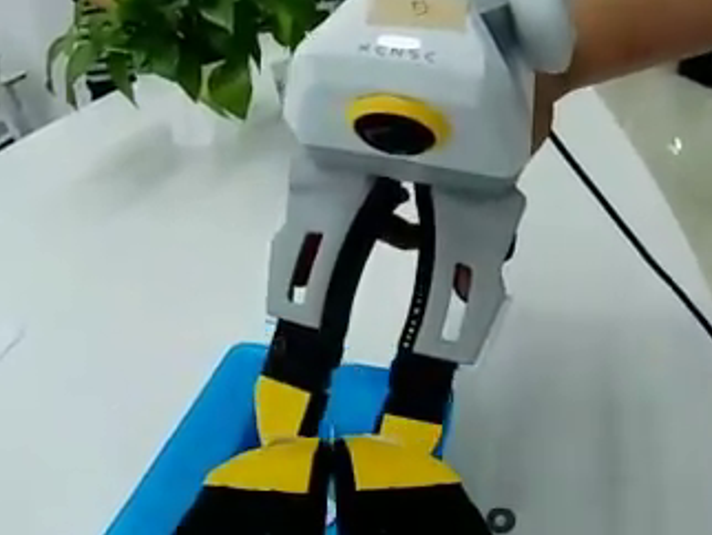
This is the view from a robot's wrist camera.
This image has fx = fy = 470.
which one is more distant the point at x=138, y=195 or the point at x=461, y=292 The point at x=138, y=195
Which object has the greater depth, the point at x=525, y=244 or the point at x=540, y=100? The point at x=525, y=244
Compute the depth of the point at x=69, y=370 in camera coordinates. Approx. 0.300 m
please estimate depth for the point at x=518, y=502 Approx. 0.215 m
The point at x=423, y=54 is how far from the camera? Approx. 0.101 m
